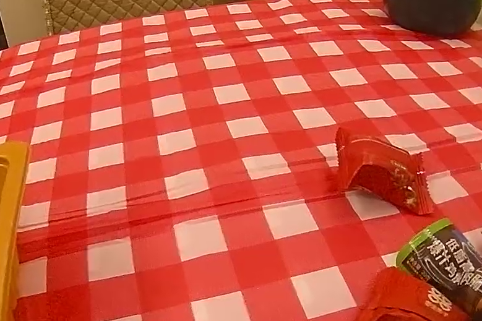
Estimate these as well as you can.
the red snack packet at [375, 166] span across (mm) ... 32
